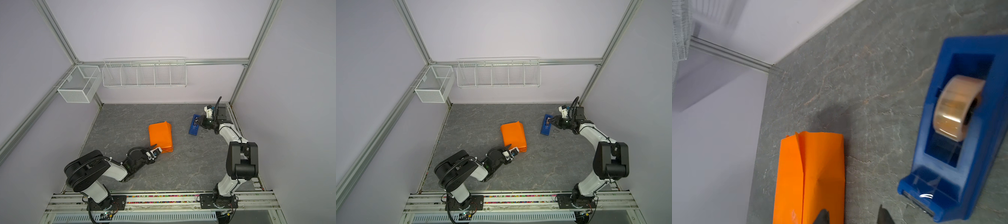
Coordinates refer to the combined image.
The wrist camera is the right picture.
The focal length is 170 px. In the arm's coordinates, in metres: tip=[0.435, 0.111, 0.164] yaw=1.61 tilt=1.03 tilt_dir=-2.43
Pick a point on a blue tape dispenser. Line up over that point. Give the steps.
Blue tape dispenser: at (988, 159)
Spot straight below the gripper: (917, 200)
Gap right in the picture: about 0.050 m
Gap up in the picture: about 0.032 m
Picture right, in the arm's axes = (cos(yaw), sin(yaw)) = (cos(1.61), sin(1.61)) = (-0.039, 0.999)
Picture up, in the arm's axes = (-sin(yaw), cos(yaw)) = (-0.999, -0.039)
Move = gap right * picture right + gap up * picture up = 0.050 * (-0.039, 0.999) + 0.032 * (-0.999, -0.039) = (-0.034, 0.049) m
New position = tip + move = (0.435, 0.111) + (-0.034, 0.049) = (0.401, 0.160) m
Distance to move = sqrt((-0.034)^2 + 0.049^2) = 0.060 m
Already lined up (within 0.02 m)? 0.060 >= 0.02, so no
